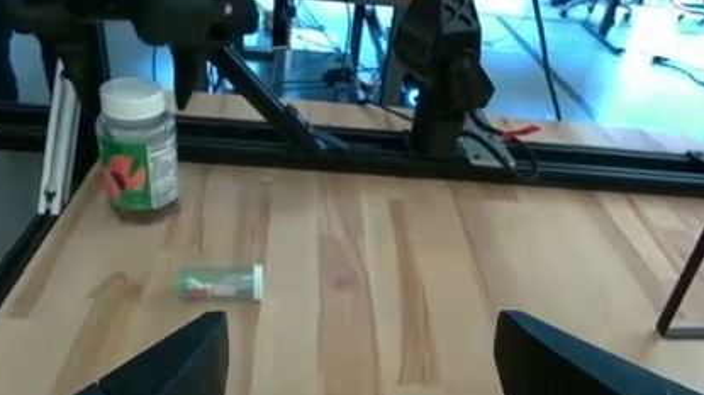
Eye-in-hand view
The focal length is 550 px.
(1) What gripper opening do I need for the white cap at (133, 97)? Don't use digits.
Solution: Five centimetres
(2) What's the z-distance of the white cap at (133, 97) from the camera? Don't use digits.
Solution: Forty-three centimetres
